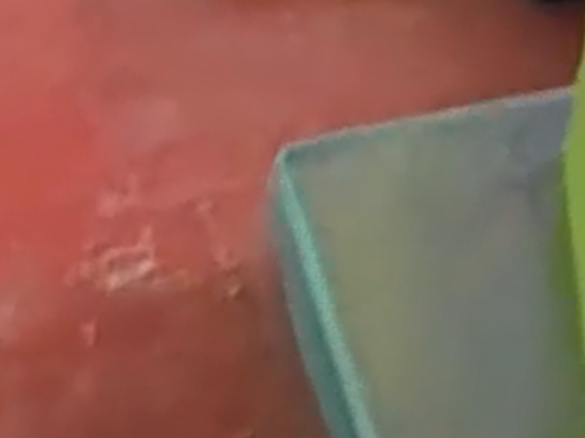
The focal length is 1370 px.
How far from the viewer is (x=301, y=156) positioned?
559 mm

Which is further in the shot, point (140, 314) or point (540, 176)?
point (140, 314)

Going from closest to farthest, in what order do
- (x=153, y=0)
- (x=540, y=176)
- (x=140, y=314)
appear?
(x=540, y=176) → (x=140, y=314) → (x=153, y=0)

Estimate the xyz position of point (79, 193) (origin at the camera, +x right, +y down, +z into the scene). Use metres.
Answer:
(-0.102, -0.013, 0.686)

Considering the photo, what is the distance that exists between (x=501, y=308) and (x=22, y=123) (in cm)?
28.8

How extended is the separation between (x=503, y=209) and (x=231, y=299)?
150mm

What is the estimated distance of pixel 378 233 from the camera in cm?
55.6

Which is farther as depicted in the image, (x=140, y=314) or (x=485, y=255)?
(x=140, y=314)

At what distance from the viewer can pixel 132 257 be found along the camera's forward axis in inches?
26.06

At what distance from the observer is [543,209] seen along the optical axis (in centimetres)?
54.9

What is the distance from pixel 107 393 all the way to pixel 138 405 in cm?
1.6

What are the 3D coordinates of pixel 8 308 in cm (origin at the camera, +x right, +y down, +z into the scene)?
(-12.8, 4.0, 64.8)

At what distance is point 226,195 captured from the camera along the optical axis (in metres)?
0.686

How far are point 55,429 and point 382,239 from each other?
0.166m

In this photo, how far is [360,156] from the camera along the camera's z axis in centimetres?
55.8

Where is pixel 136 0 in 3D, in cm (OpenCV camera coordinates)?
(-8.6, -12.2, 77.9)

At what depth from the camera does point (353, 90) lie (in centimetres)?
73.2

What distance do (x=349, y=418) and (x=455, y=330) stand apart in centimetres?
8.2

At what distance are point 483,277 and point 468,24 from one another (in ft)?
0.807

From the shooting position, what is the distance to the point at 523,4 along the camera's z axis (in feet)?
2.495

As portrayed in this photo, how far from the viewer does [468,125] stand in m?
0.555

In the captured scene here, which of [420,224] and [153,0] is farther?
[153,0]

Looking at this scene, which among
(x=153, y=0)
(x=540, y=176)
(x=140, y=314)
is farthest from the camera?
(x=153, y=0)
